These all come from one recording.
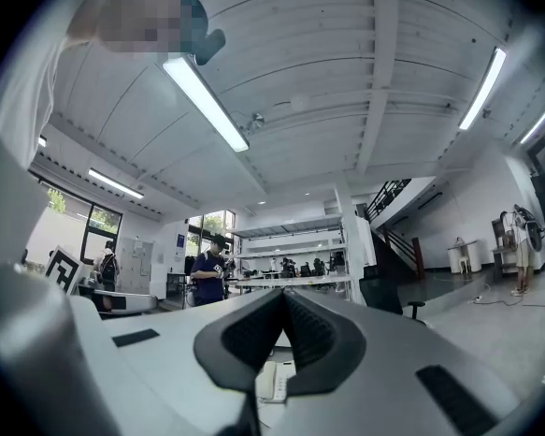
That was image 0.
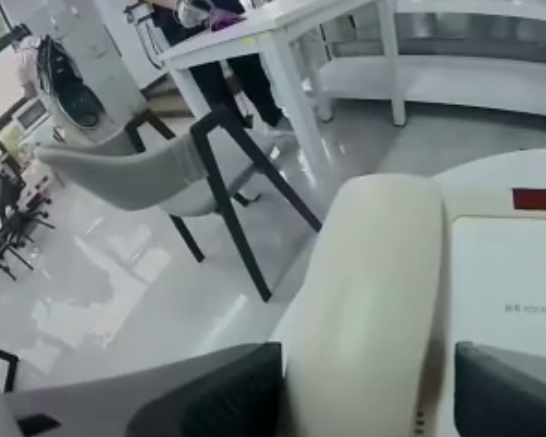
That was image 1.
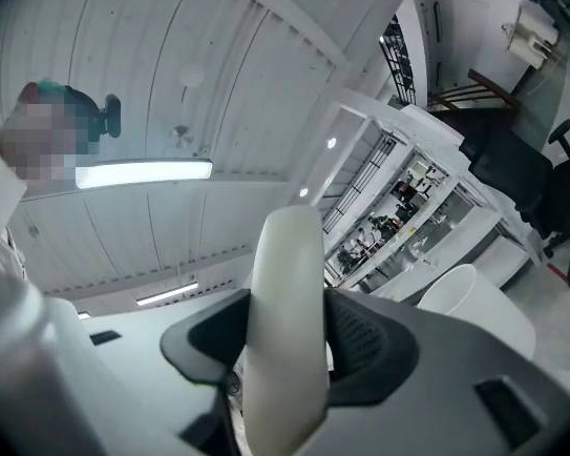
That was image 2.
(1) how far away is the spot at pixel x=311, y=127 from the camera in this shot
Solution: I'd say 197 cm.
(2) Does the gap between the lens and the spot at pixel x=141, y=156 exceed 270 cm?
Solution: no
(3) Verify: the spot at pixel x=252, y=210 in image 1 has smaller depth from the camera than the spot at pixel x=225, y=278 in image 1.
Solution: no
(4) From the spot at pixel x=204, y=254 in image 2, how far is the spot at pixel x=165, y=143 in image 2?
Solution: Looks like 222 cm.
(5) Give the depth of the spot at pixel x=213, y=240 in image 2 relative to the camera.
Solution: Around 278 cm.
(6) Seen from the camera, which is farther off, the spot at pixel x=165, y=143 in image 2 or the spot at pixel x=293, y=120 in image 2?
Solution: That's the spot at pixel x=293, y=120 in image 2.
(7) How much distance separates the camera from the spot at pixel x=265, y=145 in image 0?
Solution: About 196 cm from the camera.
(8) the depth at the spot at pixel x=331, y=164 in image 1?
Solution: Looks like 141 cm.
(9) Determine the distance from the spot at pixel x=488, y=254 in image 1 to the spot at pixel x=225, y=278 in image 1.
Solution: Roughly 115 cm in a straight line.
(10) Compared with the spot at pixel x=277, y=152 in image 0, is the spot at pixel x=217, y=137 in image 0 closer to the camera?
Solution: yes
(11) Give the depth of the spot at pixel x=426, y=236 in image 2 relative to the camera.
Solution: I'd say 307 cm.
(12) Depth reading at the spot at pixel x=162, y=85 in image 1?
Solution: 374 cm or so.
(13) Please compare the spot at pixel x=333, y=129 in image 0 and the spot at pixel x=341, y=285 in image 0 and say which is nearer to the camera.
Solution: That would be the spot at pixel x=333, y=129 in image 0.
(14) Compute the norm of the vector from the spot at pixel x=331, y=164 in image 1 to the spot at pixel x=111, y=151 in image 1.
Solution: Somewhere around 98 cm.
